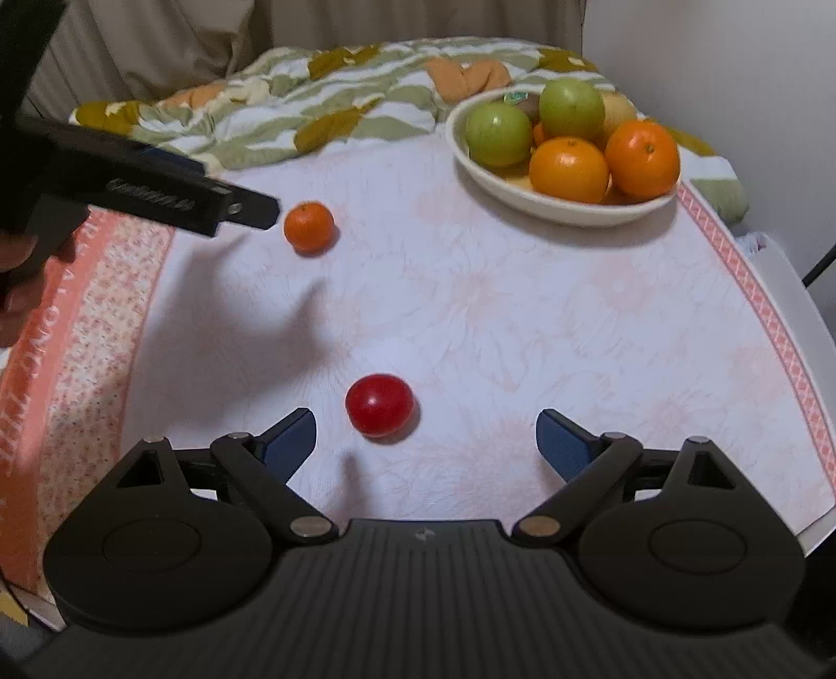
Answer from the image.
**Question:** Measured side to side, is the red tomato at (x=379, y=401) larger than 7cm? Reply YES or NO.
**Answer:** NO

**Question:** how far apart the white bowl at (x=549, y=208) and the red tomato at (x=379, y=401)
(in centimetres) Answer in a sentence.
**Answer:** The direct distance between the white bowl at (x=549, y=208) and the red tomato at (x=379, y=401) works out to 16.2cm.

